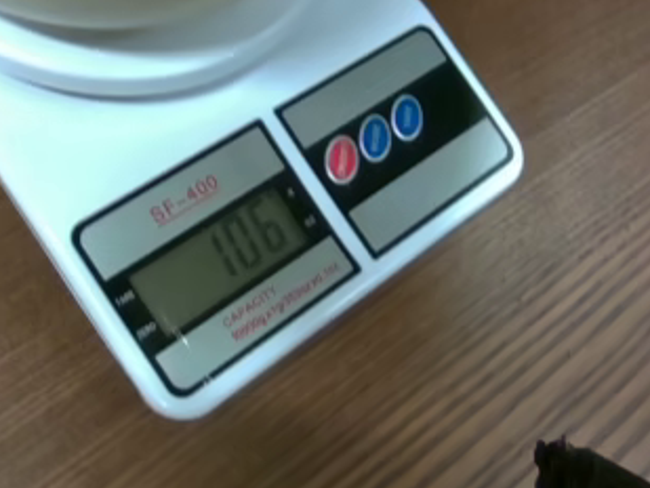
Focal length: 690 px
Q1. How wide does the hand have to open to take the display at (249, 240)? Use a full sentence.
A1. For the display at (249, 240), the width is 2.1 centimetres.

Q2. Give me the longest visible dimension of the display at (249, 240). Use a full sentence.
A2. The overall length of the display at (249, 240) works out to 5.0 centimetres.

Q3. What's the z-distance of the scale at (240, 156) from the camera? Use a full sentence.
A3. The distance between the lens and the scale at (240, 156) is 20.5 centimetres.

